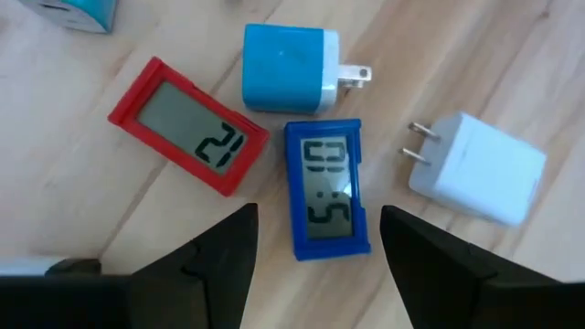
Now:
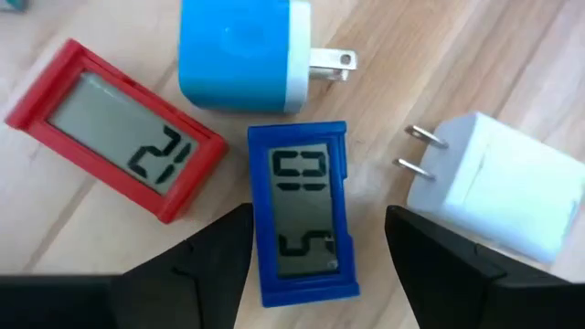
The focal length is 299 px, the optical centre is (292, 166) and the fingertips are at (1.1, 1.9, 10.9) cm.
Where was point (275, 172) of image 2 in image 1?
[305, 157]
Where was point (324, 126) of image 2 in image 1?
[344, 123]
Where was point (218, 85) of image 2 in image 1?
[269, 92]
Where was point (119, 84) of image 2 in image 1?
[189, 90]
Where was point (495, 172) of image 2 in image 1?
[476, 159]
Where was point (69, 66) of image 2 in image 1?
[152, 78]
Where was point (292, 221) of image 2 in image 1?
[318, 195]
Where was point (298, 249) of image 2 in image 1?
[323, 217]
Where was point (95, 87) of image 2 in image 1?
[170, 93]
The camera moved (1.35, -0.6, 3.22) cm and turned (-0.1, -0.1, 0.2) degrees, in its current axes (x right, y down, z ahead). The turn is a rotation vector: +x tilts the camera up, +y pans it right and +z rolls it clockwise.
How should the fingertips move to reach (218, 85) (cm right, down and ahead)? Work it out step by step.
Match in image 1: (269, 92)
Lens distortion: small
With the camera's turn undone = (269, 92) rotated by (0.1, 0.1, -0.2) degrees = (269, 92)
Shift in x = 269 - 218 = 51 px
Pixels from centre = 269 - 292 = -23 px
Depth = (focal length * move right - pixels from centre * move ahead) / shift = (299 * 1.35 - (-23) * 3.22) / 51 = (403.65 - (-74.06)) / 51 = 477.71 / 51 = 9.4 cm
Right of the camera = (x - centre x) * depth / focal length = (218 - 292) * 9.4 / 299 = -2.3 cm
Down from the camera = (y - centre y) * depth / focal length = (85 - 166) * 9.4 / 299 = -2.5 cm
Offset = (right, down, depth) - fingertips = (-2.3, -2.5, 9.4) - (1.1, 1.9, 10.9) = (-3.4, -4.4, -1.5) cm
Between the fingers? no
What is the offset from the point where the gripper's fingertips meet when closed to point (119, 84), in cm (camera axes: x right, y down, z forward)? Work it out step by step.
Match in image 1: (189, 90)
Lens distortion: small
With the camera's turn undone = (189, 90) rotated by (0.1, 0.1, -0.2) degrees = (189, 90)
Shift in x = 189 - 119 = 70 px
Pixels from centre = 189 - 292 = -103 px
Depth = (focal length * move right - pixels from centre * move ahead) / shift = (299 * 1.35 - (-103) * 3.22) / 70 = (403.65 - (-331.66)) / 70 = 735.31 / 70 = 10.5 cm
Right of the camera = (x - centre x) * depth / focal length = (119 - 292) * 10.5 / 299 = -6.1 cm
Down from the camera = (y - centre y) * depth / focal length = (84 - 166) * 10.5 / 299 = -2.9 cm
Offset = (right, down, depth) - fingertips = (-6.1, -2.9, 10.5) - (1.1, 1.9, 10.9) = (-7.2, -4.8, -0.4) cm
Between the fingers? no
